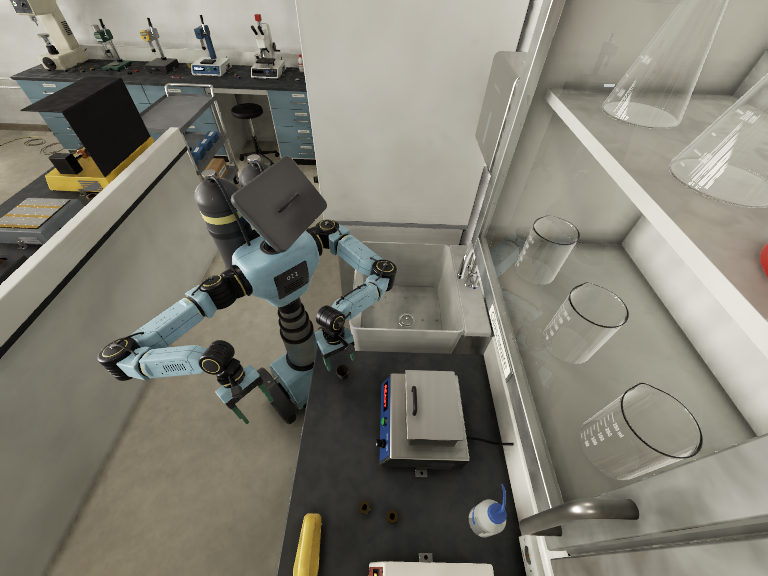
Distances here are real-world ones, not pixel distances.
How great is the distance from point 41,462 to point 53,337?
1.777ft

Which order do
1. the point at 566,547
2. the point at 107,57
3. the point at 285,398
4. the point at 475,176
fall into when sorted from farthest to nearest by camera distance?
the point at 107,57
the point at 285,398
the point at 475,176
the point at 566,547

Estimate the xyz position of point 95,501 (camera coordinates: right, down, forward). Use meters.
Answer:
(-1.454, 1.076, 1.645)

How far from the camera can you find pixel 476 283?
1.436m

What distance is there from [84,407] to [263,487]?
3.196 feet

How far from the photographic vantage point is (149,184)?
2.007 m

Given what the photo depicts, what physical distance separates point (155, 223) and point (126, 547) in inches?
68.55

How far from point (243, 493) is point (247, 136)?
4150 millimetres

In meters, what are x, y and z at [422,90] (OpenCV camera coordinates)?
(0.155, -0.796, 1.315)

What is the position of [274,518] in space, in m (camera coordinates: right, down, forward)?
(-0.544, 1.145, 1.621)

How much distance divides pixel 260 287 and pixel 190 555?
1.375m

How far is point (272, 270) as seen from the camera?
1.153m

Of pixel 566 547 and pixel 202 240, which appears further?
pixel 202 240

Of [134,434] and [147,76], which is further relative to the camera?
[147,76]

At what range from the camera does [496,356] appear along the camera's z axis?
1146 mm

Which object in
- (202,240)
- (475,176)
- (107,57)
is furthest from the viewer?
(107,57)

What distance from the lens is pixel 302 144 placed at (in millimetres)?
3688

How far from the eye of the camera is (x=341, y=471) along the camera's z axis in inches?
39.51

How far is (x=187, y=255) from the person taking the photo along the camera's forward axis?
244.5cm

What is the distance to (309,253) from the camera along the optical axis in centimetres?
123.8

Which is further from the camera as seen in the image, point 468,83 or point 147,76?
point 147,76

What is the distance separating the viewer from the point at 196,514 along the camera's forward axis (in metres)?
1.622

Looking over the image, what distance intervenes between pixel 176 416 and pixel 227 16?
3.905m
